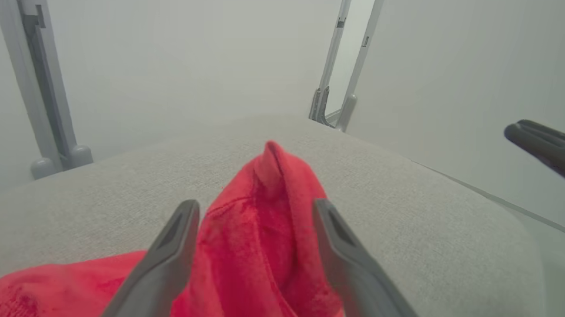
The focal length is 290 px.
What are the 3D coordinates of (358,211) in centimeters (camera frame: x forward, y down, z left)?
(34.2, 6.3, -9.0)

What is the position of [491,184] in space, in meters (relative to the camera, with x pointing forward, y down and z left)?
(0.975, 0.085, -0.686)

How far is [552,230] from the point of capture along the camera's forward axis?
34.63 inches

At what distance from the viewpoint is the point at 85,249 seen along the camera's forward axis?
219mm

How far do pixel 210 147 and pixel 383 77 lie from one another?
34.61 inches

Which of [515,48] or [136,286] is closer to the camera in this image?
[136,286]

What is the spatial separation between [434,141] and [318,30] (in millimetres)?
572

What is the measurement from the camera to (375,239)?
0.30 metres

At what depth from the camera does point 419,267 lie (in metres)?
0.28

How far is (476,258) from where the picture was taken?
313mm

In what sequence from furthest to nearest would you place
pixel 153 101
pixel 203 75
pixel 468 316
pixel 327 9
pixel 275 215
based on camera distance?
pixel 327 9
pixel 203 75
pixel 153 101
pixel 468 316
pixel 275 215

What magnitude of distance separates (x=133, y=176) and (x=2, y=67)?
0.34m

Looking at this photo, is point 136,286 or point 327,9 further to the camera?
point 327,9

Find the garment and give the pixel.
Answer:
(249, 292)

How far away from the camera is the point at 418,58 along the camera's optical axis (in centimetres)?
102.8

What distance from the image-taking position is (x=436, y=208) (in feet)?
1.25

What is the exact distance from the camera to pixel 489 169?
970mm

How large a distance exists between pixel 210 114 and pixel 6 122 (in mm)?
476
